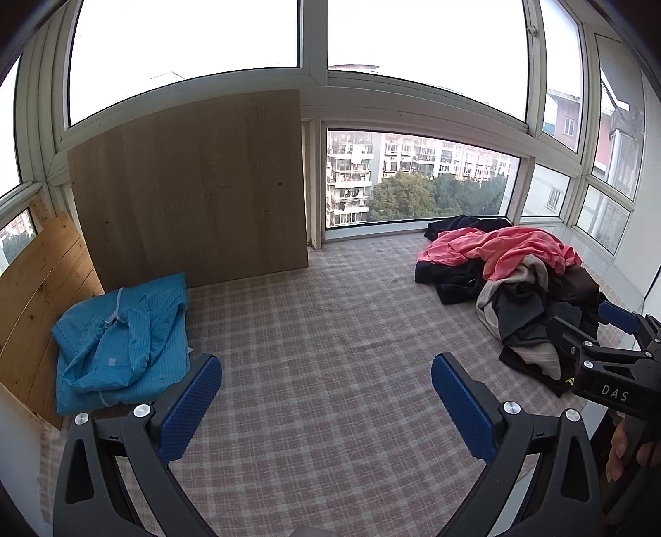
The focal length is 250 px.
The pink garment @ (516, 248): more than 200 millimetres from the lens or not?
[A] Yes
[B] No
A

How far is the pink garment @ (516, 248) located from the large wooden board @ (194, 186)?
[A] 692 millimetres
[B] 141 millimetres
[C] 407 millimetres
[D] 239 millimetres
A

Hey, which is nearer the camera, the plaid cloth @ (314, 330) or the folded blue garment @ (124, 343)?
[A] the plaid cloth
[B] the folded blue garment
B

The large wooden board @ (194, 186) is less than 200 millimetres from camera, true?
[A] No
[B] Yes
A

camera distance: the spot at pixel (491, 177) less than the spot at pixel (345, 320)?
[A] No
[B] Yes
A

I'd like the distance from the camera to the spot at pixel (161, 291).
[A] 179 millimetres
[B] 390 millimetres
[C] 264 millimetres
B

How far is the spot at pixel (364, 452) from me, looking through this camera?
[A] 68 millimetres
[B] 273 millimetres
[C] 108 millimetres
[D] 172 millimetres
B

